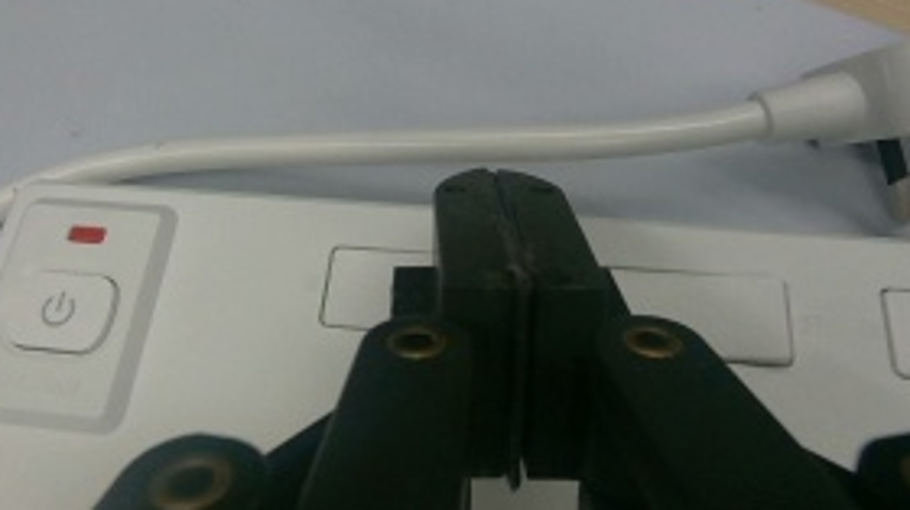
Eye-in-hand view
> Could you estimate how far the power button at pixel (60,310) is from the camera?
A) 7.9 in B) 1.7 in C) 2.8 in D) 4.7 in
D
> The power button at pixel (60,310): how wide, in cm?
1.3 cm.
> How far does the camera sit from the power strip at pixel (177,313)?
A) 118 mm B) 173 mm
A
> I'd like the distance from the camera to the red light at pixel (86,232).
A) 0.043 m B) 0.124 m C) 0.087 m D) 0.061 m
B
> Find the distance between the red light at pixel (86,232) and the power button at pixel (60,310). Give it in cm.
1.4 cm.
